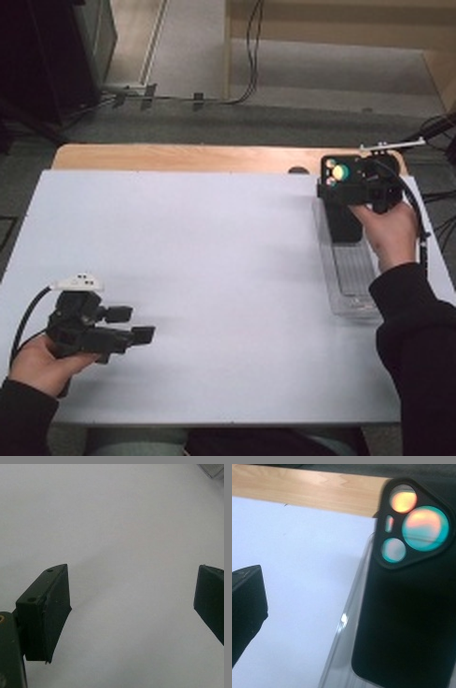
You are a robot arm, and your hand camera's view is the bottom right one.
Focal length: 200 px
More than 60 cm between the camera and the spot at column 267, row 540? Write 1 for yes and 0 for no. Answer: 0
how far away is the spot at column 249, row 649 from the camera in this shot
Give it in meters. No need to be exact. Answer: Close to 0.22 m.
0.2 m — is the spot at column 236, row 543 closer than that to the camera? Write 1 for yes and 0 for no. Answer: 0
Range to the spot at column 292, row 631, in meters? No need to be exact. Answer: 0.22 m from the camera.
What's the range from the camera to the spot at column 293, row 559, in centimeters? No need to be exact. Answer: Around 26 cm.
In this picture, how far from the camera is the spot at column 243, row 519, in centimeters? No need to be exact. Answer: 31 cm or so.
